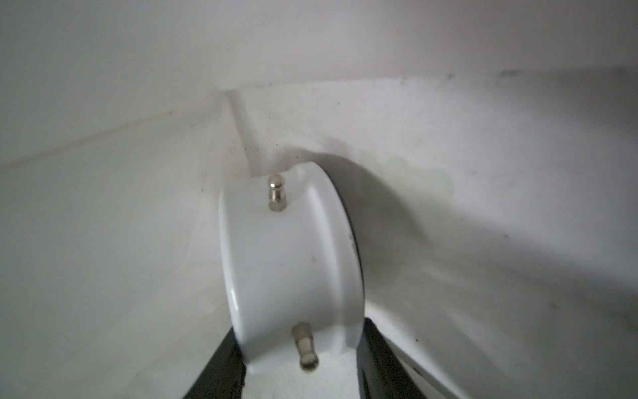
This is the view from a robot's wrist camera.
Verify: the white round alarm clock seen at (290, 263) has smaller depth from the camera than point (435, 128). no
